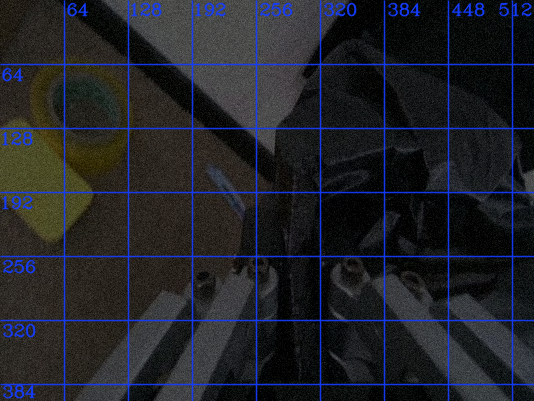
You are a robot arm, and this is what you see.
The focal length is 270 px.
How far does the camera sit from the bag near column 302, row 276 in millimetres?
About 98 mm.
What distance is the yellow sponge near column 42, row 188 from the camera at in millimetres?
About 327 mm.
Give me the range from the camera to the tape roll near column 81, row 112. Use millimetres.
About 401 mm.
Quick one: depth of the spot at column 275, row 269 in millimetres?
About 94 mm.
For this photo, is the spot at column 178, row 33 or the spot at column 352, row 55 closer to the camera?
The spot at column 352, row 55.
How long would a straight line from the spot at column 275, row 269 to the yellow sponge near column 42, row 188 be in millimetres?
About 363 mm.
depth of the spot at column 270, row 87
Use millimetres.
About 458 mm.
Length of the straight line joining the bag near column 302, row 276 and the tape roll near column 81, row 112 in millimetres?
About 436 mm.
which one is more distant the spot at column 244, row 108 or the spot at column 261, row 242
The spot at column 244, row 108.
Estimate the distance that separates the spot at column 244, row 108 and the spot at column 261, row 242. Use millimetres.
About 420 mm.
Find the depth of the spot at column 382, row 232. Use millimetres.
About 126 mm.
